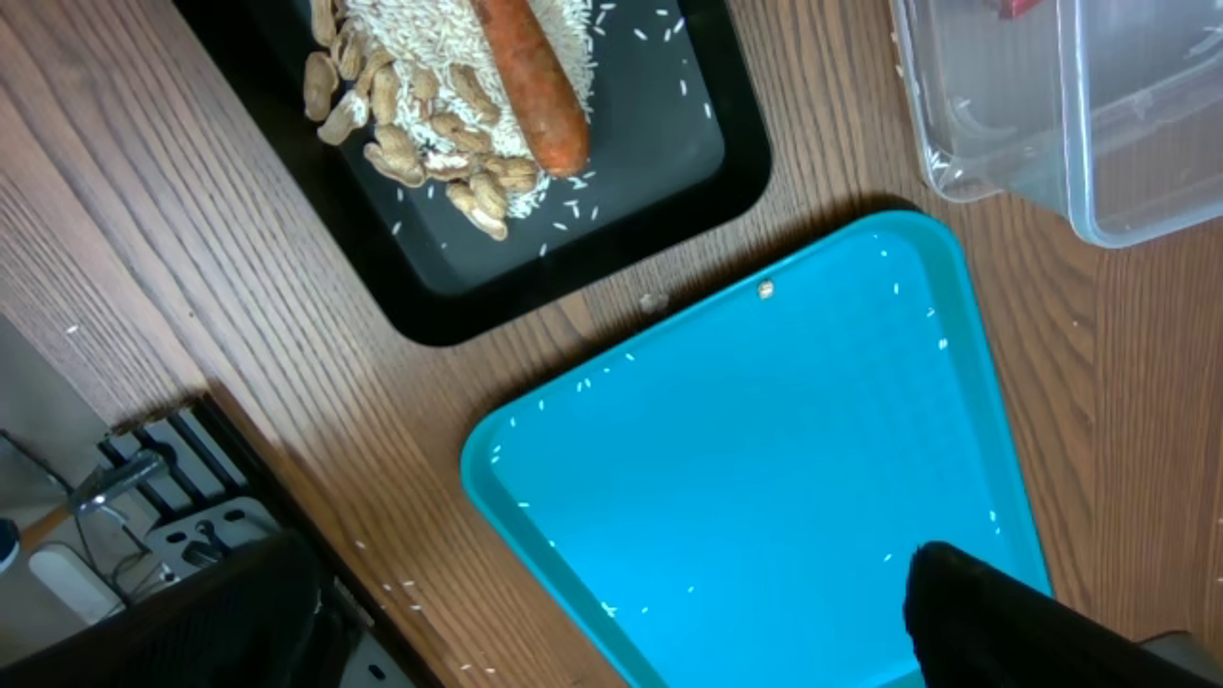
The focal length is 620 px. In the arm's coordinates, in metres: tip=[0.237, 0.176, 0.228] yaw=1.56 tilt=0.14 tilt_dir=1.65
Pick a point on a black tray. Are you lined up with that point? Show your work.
Black tray: at (681, 161)
Spot straight below the gripper: (548, 212)
Gap right in the image ≈ 0.065 m
Gap up in the image ≈ 0.024 m
Image right, in the arm's axes = (cos(yaw), sin(yaw)) = (cos(1.56), sin(1.56)) = (0.011, 1.000)
Image up, in the arm's axes = (-sin(yaw), cos(yaw)) = (-1.000, 0.011)
Move = gap right × image right + gap up × image up = 0.065 × (0.011, 1.000) + 0.024 × (-1.000, 0.011) = (-0.023, 0.065) m
Goal = tip + move = (0.237, 0.176) + (-0.023, 0.065) = (0.214, 0.241) m
Distance to move = √((-0.023)² + 0.065²) = 0.069 m
Lined up (within 0.02 m)? 0.069 ≥ 0.02, so no
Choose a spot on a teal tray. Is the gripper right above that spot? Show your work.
Teal tray: at (715, 484)
Spot straight below the gripper: (548, 212)
Gap right in the image ≈ 0.099 m
Gap up in the image ≈ -0.175 m
Image right, in the arm's axes = (cos(yaw), sin(yaw)) = (cos(1.56), sin(1.56)) = (0.011, 1.000)
Image up, in the arm's axes = (-sin(yaw), cos(yaw)) = (-1.000, 0.011)
Move = gap right × image right + gap up × image up = 0.099 × (0.011, 1.000) + (-0.175) × (-1.000, 0.011) = (0.176, 0.097) m
Goal = tip + move = (0.237, 0.176) + (0.176, 0.097) = (0.413, 0.273) m
Distance to move = √(0.176² + 0.097²) = 0.201 m
Lined up (within 0.02 m)? 0.201 ≥ 0.02, so no
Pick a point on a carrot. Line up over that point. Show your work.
Carrot: at (541, 94)
Spot straight below the gripper: (548, 212)
Gap right in the image ≈ -0.003 m
Gap up in the image ≈ 0.055 m
Image right, in the arm's axes = (cos(yaw), sin(yaw)) = (cos(1.56), sin(1.56)) = (0.011, 1.000)
Image up, in the arm's axes = (-sin(yaw), cos(yaw)) = (-1.000, 0.011)
Move = gap right × image right + gap up × image up = -0.003 × (0.011, 1.000) + 0.055 × (-1.000, 0.011) = (-0.055, -0.002) m
Goal = tip + move = (0.237, 0.176) + (-0.055, -0.002) = (0.182, 0.174) m
Distance to move = √((-0.055)² + (-0.002)²) = 0.055 m
Lined up already (within 0.02 m)? 0.055 ≥ 0.02, so no
